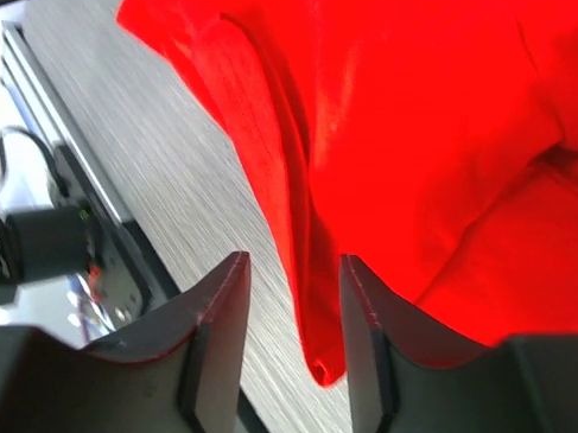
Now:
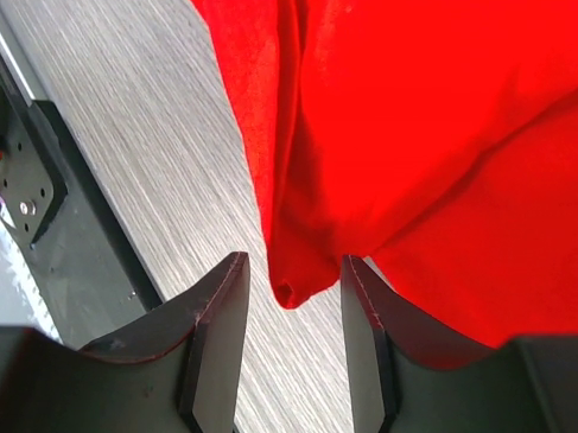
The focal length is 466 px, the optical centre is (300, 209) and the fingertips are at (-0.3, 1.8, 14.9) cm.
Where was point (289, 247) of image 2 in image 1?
[320, 329]
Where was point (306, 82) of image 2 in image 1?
[313, 184]
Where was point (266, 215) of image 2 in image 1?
[295, 293]
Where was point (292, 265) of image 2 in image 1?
[324, 347]
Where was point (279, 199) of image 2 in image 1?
[305, 281]
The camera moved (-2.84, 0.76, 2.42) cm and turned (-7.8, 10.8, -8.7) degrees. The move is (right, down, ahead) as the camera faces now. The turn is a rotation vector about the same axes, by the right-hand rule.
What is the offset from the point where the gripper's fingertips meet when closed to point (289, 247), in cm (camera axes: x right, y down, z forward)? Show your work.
Match in image 1: (320, 329)
Lens distortion: small
With the camera's turn undone = (320, 329) rotated by (7.8, -10.8, 8.7) degrees = (219, 259)
Shift in x = 219 − 289 = -70 px
Pixels from centre = 219 − 300 = -81 px
Depth = (focal length × move right − pixels from centre × move ahead) / shift = (466 × (-2.84) − (-81) × 2.42) / (-70) = (-1323.44 − (-196.02)) / (-70) = -1127.42 / (-70) = 16.1 cm
Right of the camera = (x − centre x) × depth / focal length = (289 − 300) × 16.1 / 466 = -0.4 cm
Down from the camera = (y − centre y) × depth / focal length = (247 − 209) × 16.1 / 466 = 1.3 cm
Offset = (right, down, depth) − fingertips = (-0.4, 1.3, 16.1) − (-0.3, 1.8, 14.9) = (-0.1, -0.5, 1.2) cm
Between the fingers? maybe
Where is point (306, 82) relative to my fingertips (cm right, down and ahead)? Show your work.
Match in image 1: (313, 184)
Lens distortion: small
With the camera's turn undone = (313, 184) rotated by (7.8, -10.8, 8.7) degrees = (233, 114)
Shift in x = 233 − 306 = -73 px
Pixels from centre = 233 − 300 = -67 px
Depth = (focal length × move right − pixels from centre × move ahead) / shift = (466 × (-2.84) − (-67) × 2.42) / (-73) = (-1323.44 − (-162.14)) / (-73) = -1161.3 / (-73) = 15.9 cm
Right of the camera = (x − centre x) × depth / focal length = (306 − 300) × 15.9 / 466 = 0.2 cm
Down from the camera = (y − centre y) × depth / focal length = (82 − 209) × 15.9 / 466 = -4.3 cm
Offset = (right, down, depth) − fingertips = (0.2, -4.3, 15.9) − (-0.3, 1.8, 14.9) = (0.5, -6.1, 1.0) cm
Between the fingers? no
